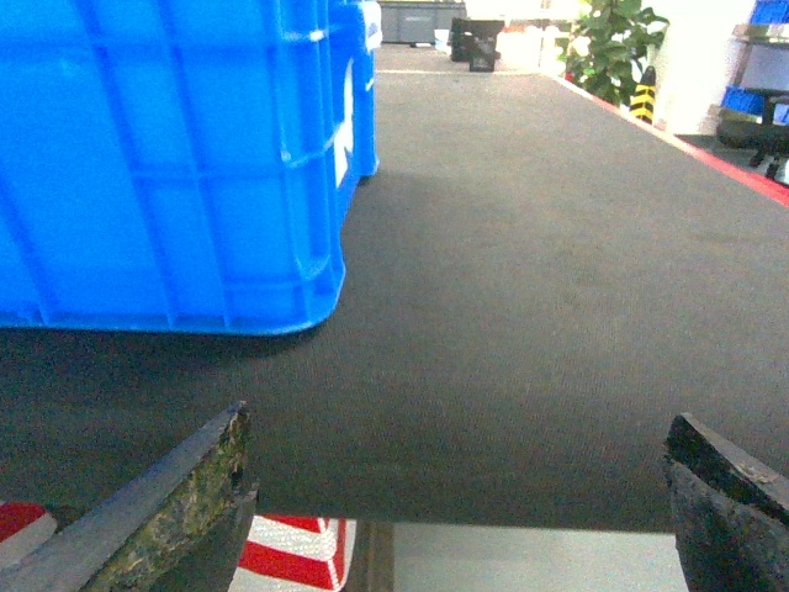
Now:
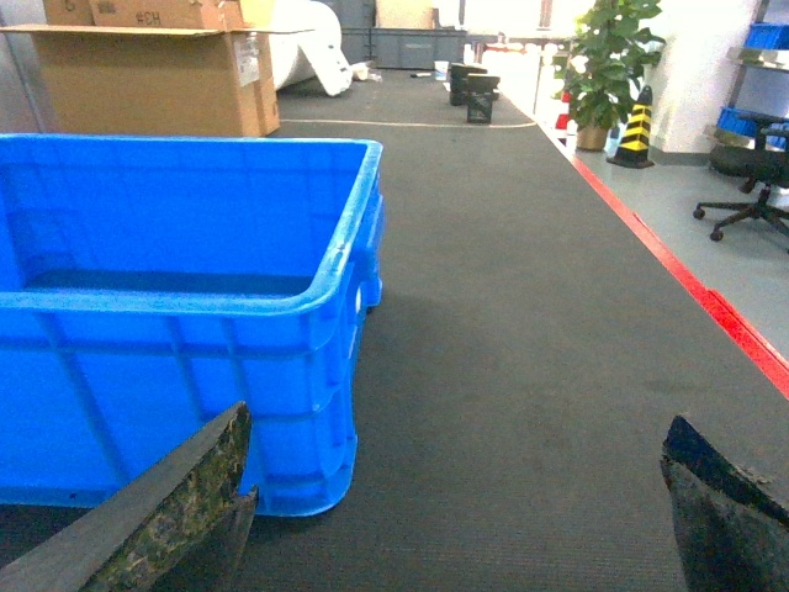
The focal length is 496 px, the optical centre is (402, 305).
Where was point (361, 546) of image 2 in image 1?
[348, 369]
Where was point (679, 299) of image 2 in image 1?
[717, 180]
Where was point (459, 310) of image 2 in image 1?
[466, 186]
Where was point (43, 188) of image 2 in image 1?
out of view
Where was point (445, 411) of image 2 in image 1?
[454, 257]
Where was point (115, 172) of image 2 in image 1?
hidden
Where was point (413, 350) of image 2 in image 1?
[414, 213]
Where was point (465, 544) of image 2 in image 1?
[484, 367]
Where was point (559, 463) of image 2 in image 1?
[597, 297]
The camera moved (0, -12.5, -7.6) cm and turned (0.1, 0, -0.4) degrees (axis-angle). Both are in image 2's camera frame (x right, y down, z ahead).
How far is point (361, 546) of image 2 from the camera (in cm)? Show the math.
Same point in image 1: (348, 369)
Lens distortion: small
Corrected for the turn = (348, 369) rotated by (-0.1, 0, 0.4) degrees = (348, 370)
Disparity in y = 370 - 546 = -176 px
Pixels from centre = 370 - 305 = 65 px
Depth = (focal length · move down - pixels from centre · move ahead) / disparity = (496 · (-12.5) - 65 · (-7.6)) / (-176) = (-6200 - (-494)) / (-176) = -5706 / (-176) = 32.4 cm
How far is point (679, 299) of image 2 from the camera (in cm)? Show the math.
Same point in image 1: (717, 180)
Lens distortion: small
Corrected for the turn = (717, 180) rotated by (-0.1, 0, 0.4) degrees = (718, 183)
Disparity in y = 183 - 299 = -116 px
Pixels from centre = 183 - 305 = -122 px
Depth = (focal length · move down - pixels from centre · move ahead) / disparity = (496 · (-12.5) - (-122) · (-7.6)) / (-116) = (-6200 - 927.2) / (-116) = -7127.2 / (-116) = 61.4 cm
